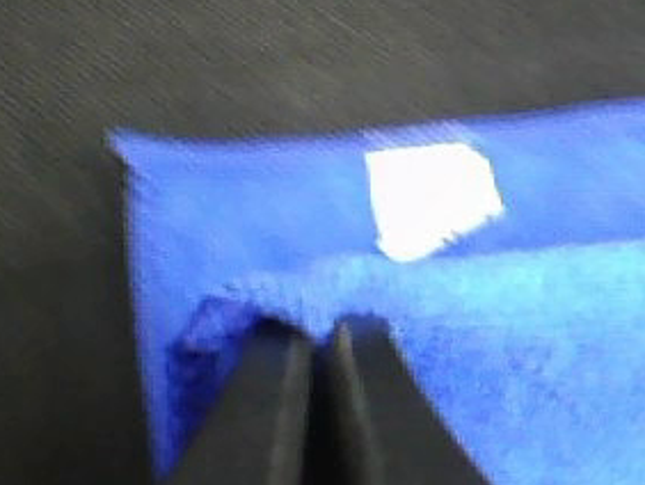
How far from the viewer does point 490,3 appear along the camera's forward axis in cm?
24.2

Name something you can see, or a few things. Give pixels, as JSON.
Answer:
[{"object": "white label", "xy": [433, 197]}]

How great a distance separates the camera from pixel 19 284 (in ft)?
0.665

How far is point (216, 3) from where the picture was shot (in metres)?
0.228

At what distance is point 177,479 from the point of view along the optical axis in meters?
0.088

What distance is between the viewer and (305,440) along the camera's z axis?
0.320ft

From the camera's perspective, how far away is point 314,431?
0.104 meters

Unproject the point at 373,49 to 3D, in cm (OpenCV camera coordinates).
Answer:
(1.1, -4.0, 23.2)

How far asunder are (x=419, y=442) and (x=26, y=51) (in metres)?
0.150

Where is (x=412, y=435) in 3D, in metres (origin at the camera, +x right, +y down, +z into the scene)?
(0.007, 0.015, 0.094)

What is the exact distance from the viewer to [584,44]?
0.242 m

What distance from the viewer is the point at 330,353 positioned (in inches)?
4.29
